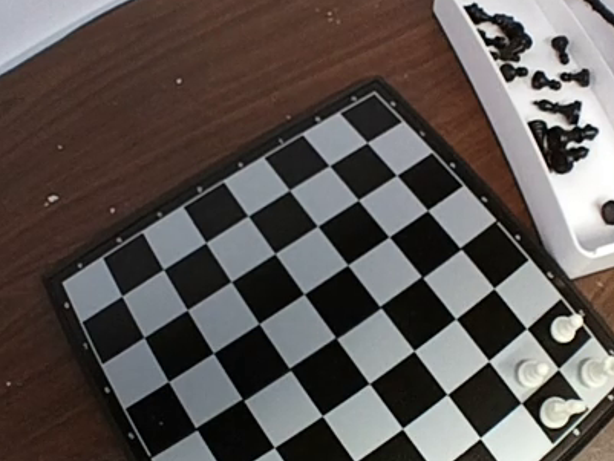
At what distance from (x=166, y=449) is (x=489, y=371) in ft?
0.618

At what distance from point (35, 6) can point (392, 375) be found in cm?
45.4

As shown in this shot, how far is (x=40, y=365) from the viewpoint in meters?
0.305

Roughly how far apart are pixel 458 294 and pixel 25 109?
1.259 feet

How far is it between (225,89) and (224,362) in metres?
0.215

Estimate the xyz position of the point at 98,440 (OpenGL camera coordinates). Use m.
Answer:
(-0.128, -0.130, -0.284)

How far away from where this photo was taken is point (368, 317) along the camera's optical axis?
294 millimetres

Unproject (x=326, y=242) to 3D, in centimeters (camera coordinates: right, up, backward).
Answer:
(1.2, -0.7, -31.6)

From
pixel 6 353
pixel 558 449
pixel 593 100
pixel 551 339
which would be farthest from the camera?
pixel 593 100

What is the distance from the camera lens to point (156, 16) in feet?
1.444

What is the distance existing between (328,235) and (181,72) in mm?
197

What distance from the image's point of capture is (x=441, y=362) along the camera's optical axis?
11.04 inches

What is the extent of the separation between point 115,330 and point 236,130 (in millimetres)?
168

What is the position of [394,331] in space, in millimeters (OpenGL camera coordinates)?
(50, -58, -290)

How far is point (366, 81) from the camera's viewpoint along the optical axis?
1.216 feet

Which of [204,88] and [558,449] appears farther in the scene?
[204,88]

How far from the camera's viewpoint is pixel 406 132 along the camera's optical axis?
34.7 cm

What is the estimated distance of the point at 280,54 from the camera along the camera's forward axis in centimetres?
40.6

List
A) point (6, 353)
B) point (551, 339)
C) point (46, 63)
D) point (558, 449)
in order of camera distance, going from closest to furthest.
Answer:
1. point (558, 449)
2. point (551, 339)
3. point (6, 353)
4. point (46, 63)

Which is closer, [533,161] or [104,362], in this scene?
[104,362]

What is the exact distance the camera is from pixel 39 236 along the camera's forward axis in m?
0.347

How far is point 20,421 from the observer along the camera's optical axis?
28.9 centimetres

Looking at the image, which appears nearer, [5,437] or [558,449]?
[558,449]
